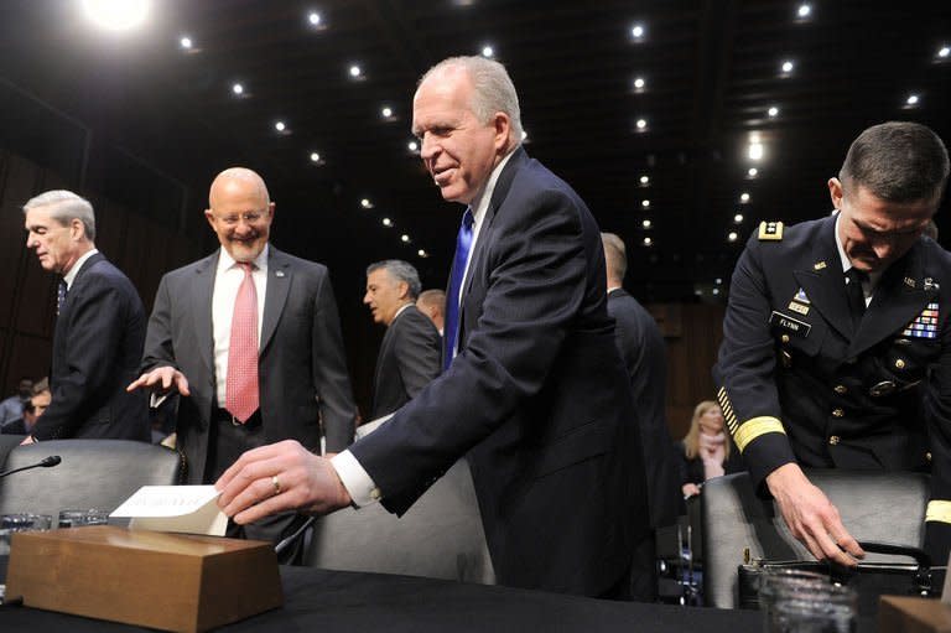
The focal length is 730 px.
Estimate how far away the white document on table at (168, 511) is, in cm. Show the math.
Opposite edges: (110, 514), (228, 524)
Physical size ≈ 14.7 cm
Apparent size = √((228 - 110)² + (524 - 514)²) = 118 px
Distance from the camera = focal length × physical size / apparent size = 730 × 14.7 / 118 = 90.9 cm
